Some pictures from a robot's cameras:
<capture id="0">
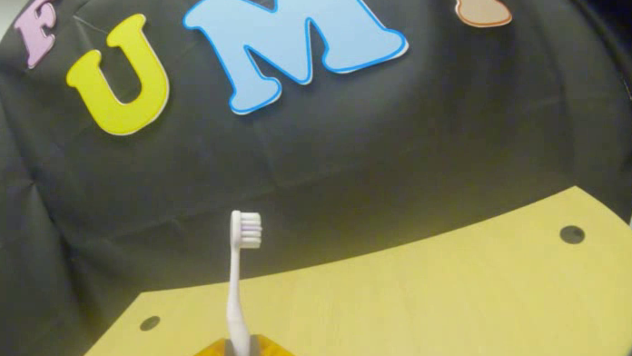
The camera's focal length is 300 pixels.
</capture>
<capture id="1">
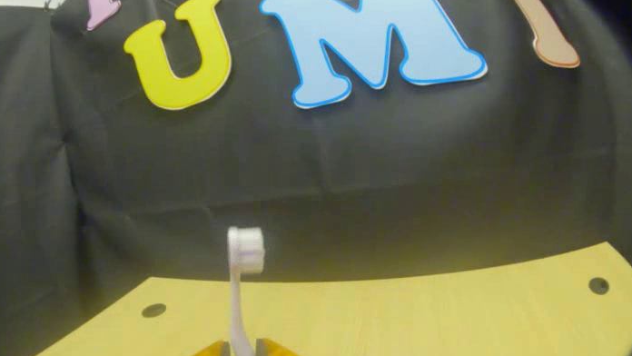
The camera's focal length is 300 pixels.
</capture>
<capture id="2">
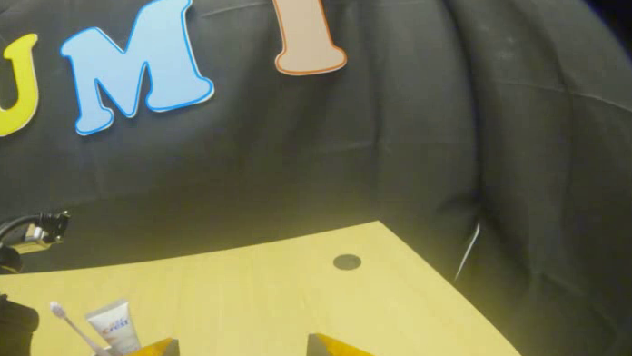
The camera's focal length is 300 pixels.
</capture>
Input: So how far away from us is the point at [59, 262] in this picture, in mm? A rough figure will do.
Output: 555
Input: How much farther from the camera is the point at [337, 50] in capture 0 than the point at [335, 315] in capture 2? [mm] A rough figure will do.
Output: 103
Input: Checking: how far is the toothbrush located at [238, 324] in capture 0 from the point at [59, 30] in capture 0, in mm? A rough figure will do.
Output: 1023
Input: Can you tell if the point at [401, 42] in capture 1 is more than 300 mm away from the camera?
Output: yes
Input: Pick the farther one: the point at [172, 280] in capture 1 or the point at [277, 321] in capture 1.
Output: point at [172, 280] in capture 1
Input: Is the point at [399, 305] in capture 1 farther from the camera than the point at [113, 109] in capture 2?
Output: no
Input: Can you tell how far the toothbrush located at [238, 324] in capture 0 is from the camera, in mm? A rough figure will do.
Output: 126
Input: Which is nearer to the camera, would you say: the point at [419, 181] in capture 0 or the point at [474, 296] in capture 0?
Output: point at [474, 296] in capture 0
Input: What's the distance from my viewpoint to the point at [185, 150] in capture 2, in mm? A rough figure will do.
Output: 565
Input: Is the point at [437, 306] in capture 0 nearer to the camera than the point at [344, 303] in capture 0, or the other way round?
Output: point at [437, 306] in capture 0
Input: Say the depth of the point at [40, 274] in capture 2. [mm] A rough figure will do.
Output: 493
